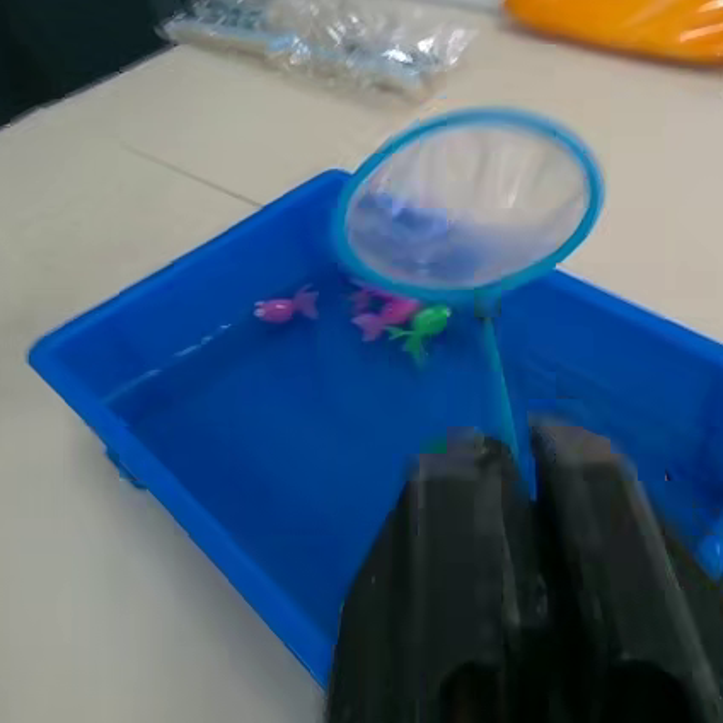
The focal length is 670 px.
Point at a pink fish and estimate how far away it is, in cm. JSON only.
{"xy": [304, 304], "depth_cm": 37.8}
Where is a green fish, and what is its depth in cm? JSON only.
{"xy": [430, 321], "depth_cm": 34.3}
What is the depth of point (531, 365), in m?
0.319
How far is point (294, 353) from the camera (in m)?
0.353
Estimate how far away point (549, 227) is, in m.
0.180
